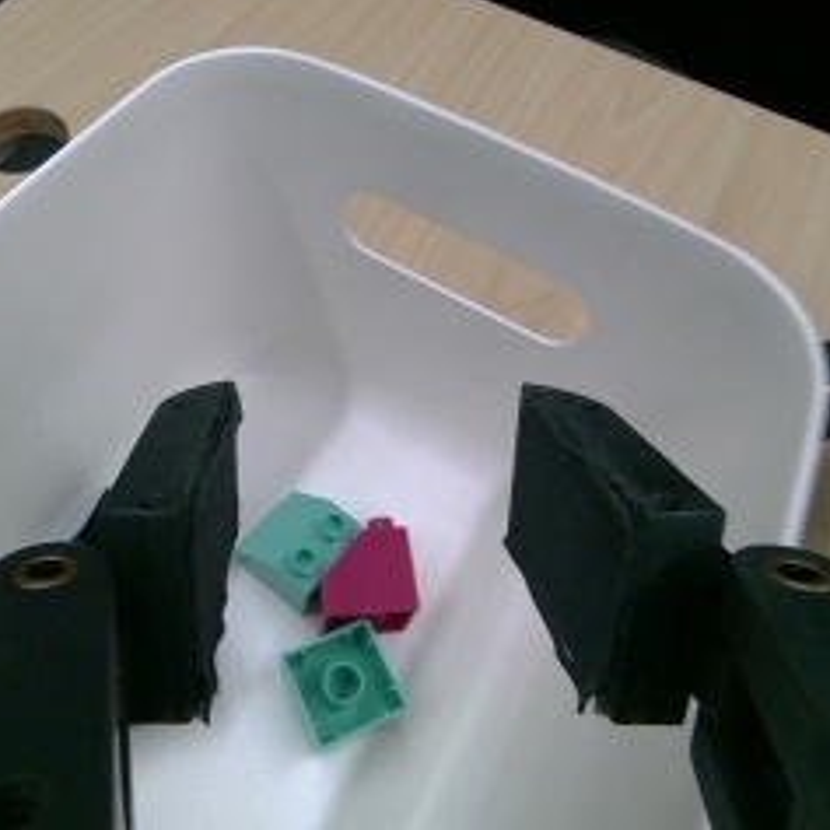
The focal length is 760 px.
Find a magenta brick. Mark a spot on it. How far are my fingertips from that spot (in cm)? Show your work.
Where the fingertips would meet: at (383, 453), depth: about 11.2 cm
Magenta brick: at (372, 572), depth: about 25.4 cm
Forward = object depth - fingertip depth = 25.4 - 11.2 = 14.2 cm
Right of the fingertips: about 1.0 cm
Down from the fingertips: about 4.9 cm
Total distance = sqrt(forward^2 + right^2 + down^2) = sqrt(14.2^2 + 1.0^2 + 4.9^2) = 15.1 cm
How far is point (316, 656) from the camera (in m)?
0.248
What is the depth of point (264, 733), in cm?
25.5
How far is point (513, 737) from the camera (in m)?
0.241
